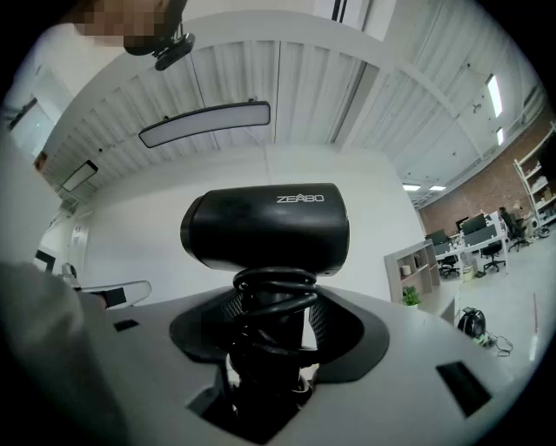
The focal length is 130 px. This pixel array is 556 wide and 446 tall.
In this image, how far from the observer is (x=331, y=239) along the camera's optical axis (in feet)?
0.258

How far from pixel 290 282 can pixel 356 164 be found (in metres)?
1.894

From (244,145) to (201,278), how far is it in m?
1.531

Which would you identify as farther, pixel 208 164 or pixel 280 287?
pixel 208 164

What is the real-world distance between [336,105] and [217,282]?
205.0 cm

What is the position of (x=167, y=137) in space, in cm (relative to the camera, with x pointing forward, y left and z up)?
(81.4, 96.0, 74.1)

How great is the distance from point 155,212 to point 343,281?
78.25 inches

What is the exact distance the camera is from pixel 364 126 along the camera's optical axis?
4.184 ft

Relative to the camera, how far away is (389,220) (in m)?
1.220

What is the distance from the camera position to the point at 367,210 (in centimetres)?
124.5

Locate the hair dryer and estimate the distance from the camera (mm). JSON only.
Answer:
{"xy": [265, 229], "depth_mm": 83}

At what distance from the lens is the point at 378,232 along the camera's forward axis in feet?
3.824

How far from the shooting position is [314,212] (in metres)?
0.082

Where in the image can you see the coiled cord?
(274,307)

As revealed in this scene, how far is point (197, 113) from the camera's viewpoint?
2.375 ft

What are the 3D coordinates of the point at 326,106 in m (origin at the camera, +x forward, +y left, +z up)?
(1.071, -0.516, 1.230)

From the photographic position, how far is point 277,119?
1.208m

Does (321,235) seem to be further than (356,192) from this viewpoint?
No
